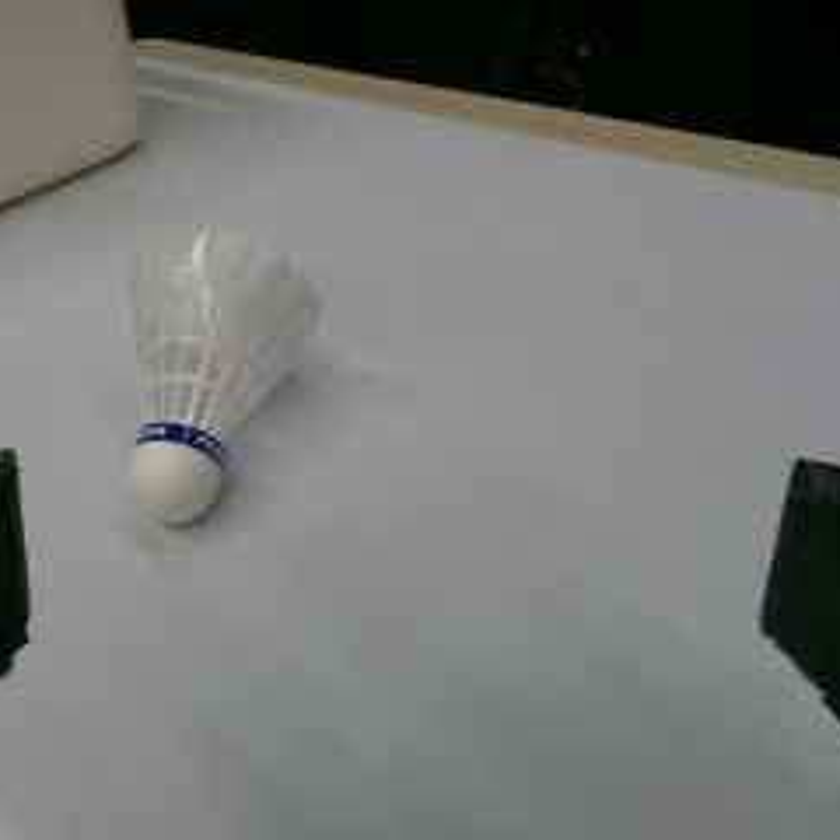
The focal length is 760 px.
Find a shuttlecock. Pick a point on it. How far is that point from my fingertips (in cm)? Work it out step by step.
Where the fingertips would meet: at (377, 464), depth ≈ 11.2 cm
Shuttlecock: at (222, 306), depth ≈ 21.8 cm
Ahead = object depth - fingertip depth = 21.8 - 11.2 = 10.6 cm
Right of the fingertips ≈ -3.6 cm
Down from the fingertips ≈ -3.9 cm
Distance = sqrt(ahead^2 + right^2 + down^2) = sqrt(10.6^2 + (-3.6)^2 + (-3.9)^2) = 11.9 cm
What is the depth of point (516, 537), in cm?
19.6
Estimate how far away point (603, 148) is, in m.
0.376
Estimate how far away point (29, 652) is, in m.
0.187
